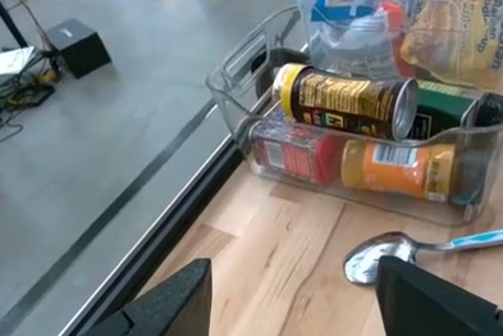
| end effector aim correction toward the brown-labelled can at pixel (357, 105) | 0.069 metres to the right and 0.014 metres up |
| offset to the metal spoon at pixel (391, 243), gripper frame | 0.097 metres to the right, 0.090 metres down and 0.206 metres forward |
